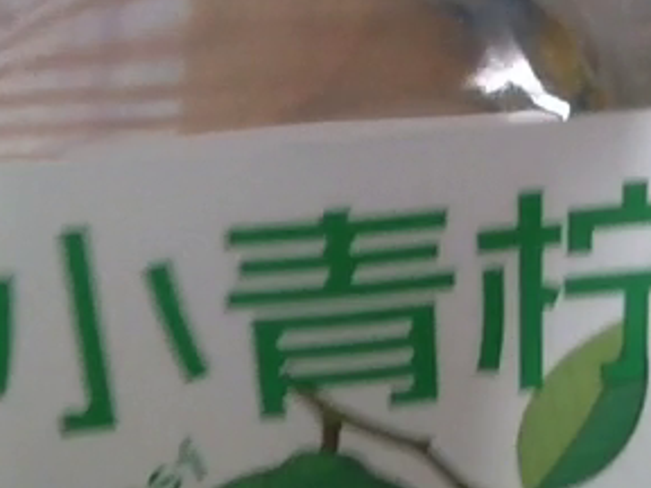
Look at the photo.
i need the depth for the lime-label bottle seen at (315, 434)

6.1 cm.

i need the depth for the spot at pixel (466, 306)

6.0 cm.

i need the depth for the spot at pixel (536, 443)

6.2 cm.

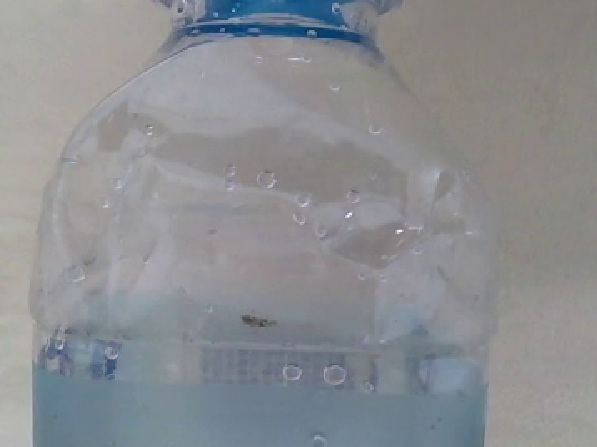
i need the depth for the spot at pixel (407, 327)

7.1 cm.

i need the depth for the spot at pixel (444, 222)

7.5 cm.

i need the depth for the spot at pixel (209, 286)

7.4 cm.

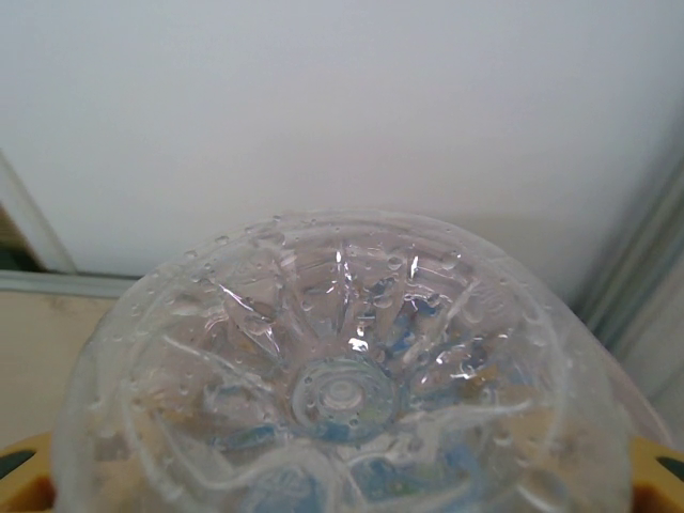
i need the depth for the spot at pixel (570, 268)

65.6 cm.

i need the depth for the spot at pixel (220, 22)

47.2 cm.

i need the depth for the spot at pixel (217, 144)

58.3 cm.

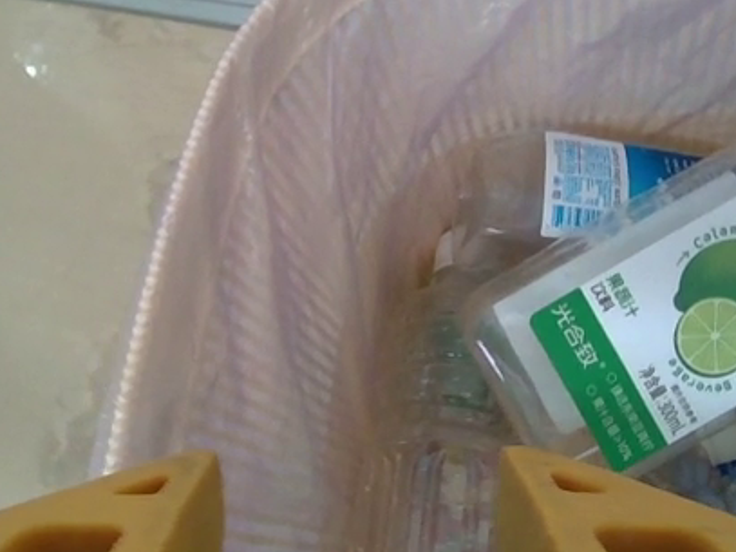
i need the depth for the spot at pixel (581, 15)

21.2 cm.

i need the depth for the spot at pixel (279, 96)

19.0 cm.

i need the depth for the spot at pixel (293, 348)

20.9 cm.

